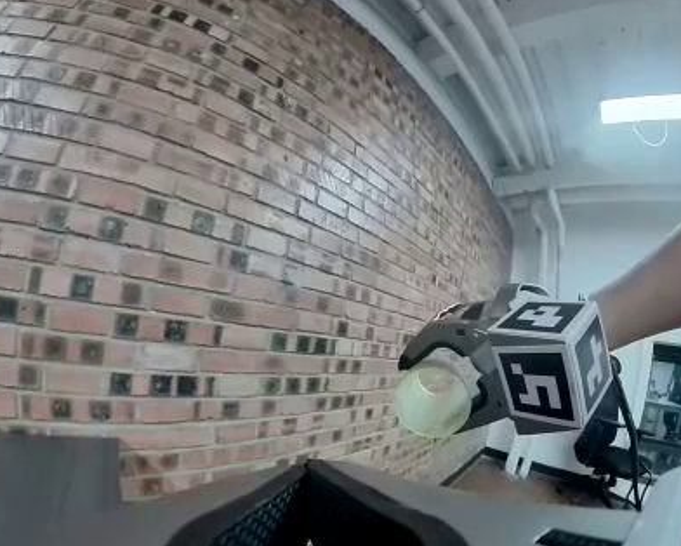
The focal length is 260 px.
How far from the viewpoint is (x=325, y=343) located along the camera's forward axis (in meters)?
0.758

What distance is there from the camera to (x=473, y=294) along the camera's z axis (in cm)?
167.5

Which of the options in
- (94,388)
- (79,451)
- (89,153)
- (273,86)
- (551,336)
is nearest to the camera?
(551,336)

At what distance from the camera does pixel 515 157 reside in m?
1.879

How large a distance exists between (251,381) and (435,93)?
70.14 inches

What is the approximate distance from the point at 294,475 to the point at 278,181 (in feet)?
2.269

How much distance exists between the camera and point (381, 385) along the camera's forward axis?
94.7cm

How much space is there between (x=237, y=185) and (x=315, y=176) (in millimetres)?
251

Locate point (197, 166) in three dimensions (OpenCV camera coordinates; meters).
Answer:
(-0.309, -0.250, 0.531)

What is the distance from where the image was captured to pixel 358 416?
0.850 metres

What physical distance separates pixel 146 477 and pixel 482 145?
8.954 feet

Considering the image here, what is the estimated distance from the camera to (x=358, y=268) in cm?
87.4

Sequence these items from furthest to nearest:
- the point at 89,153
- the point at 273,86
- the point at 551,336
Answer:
the point at 273,86, the point at 89,153, the point at 551,336

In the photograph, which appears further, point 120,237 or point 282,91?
point 282,91

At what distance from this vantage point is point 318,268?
2.481 feet

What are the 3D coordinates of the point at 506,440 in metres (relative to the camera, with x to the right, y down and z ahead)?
(1.703, 1.565, 2.060)

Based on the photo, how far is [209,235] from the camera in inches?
21.32

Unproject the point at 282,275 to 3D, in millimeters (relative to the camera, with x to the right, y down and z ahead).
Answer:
(-149, 4, 667)

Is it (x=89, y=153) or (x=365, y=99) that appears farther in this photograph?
(x=365, y=99)

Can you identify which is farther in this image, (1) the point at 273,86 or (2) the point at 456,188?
(2) the point at 456,188

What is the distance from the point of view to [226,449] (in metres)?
0.511

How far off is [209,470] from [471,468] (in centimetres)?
244.7

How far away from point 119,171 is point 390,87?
113.9cm
